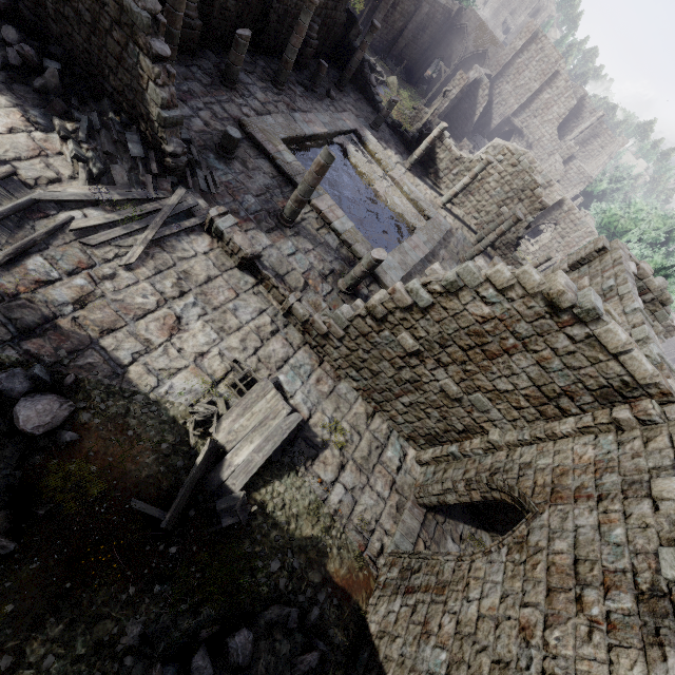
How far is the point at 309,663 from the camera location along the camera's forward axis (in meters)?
6.61

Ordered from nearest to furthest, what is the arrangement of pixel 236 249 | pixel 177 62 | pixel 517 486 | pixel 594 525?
pixel 594 525 < pixel 517 486 < pixel 236 249 < pixel 177 62

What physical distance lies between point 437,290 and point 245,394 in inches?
210

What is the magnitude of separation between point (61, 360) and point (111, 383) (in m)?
1.03

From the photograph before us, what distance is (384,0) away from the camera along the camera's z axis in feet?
124

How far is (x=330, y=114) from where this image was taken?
1902cm

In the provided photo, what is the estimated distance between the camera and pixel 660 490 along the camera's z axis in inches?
217

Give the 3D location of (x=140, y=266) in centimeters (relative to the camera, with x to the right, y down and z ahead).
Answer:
(-526, -190, 902)

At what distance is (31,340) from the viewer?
6969 mm

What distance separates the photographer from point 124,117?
10016mm

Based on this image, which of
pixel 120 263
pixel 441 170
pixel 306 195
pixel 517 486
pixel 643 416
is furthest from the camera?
pixel 441 170

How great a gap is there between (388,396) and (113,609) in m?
7.87

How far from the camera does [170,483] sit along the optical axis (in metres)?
7.16

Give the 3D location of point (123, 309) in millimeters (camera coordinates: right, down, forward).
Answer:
(-5245, -686, 8289)

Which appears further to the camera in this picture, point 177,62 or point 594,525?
point 177,62

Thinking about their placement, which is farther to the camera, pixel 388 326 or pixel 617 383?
pixel 388 326

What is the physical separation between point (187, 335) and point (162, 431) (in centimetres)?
255

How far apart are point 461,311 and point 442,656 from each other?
22.0ft

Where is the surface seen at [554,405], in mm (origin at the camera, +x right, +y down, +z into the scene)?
(5102, 1601, 7945)

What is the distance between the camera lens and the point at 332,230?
47.8ft

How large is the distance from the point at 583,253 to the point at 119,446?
17790 millimetres

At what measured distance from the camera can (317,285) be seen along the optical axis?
41.6ft

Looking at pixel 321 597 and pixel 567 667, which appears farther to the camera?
pixel 321 597
